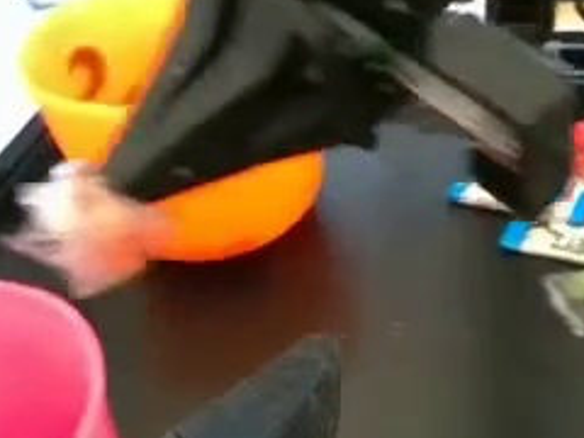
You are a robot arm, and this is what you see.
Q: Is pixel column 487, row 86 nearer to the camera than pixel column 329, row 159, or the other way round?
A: Pixel column 487, row 86 is closer.
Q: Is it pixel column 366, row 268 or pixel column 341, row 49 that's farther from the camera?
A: Pixel column 366, row 268 is more distant.
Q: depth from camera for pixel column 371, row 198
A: Roughly 53.7 centimeters from the viewpoint.
